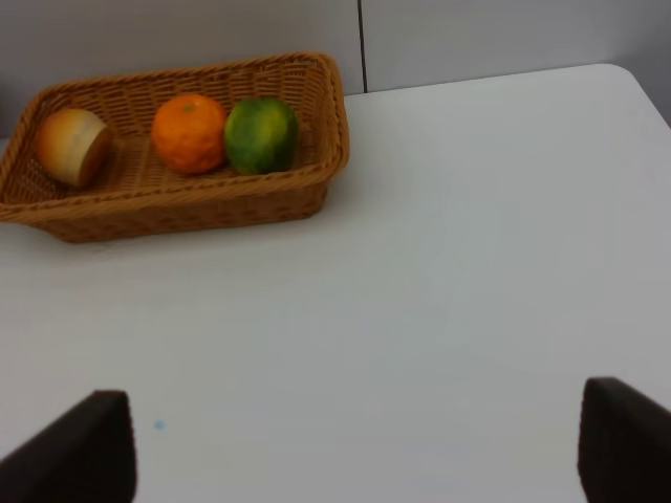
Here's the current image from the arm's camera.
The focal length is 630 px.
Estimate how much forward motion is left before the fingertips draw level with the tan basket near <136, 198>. ~38.3 cm.
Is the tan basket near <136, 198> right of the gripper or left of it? Left.
